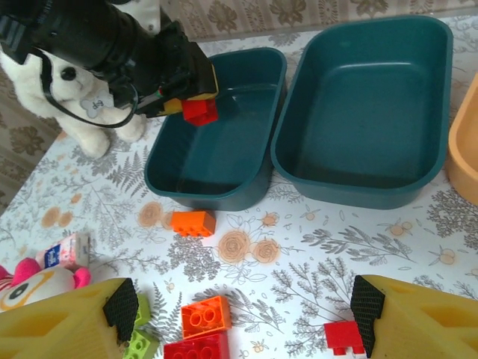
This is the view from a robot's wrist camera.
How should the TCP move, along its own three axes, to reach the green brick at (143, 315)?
112 millimetres to the left, then 211 millimetres down, then 166 millimetres forward
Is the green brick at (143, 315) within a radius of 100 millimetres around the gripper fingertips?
no
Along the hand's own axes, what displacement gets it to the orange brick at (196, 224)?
53 millimetres to the left, then 125 millimetres down, then 225 millimetres forward
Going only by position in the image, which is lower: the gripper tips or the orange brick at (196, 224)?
the gripper tips
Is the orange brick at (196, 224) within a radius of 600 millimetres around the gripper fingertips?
yes
